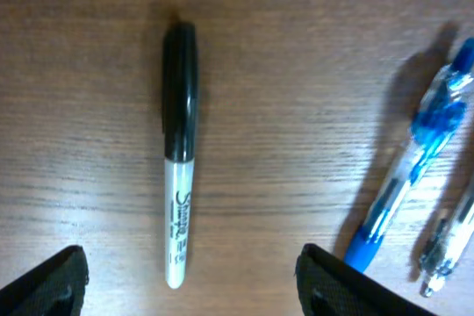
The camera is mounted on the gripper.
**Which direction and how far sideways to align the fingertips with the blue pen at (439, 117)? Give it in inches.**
right: 3.6

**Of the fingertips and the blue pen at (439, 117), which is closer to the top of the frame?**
the blue pen at (439, 117)

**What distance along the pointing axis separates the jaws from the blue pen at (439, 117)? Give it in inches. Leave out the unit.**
1.2

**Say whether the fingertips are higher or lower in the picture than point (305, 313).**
higher

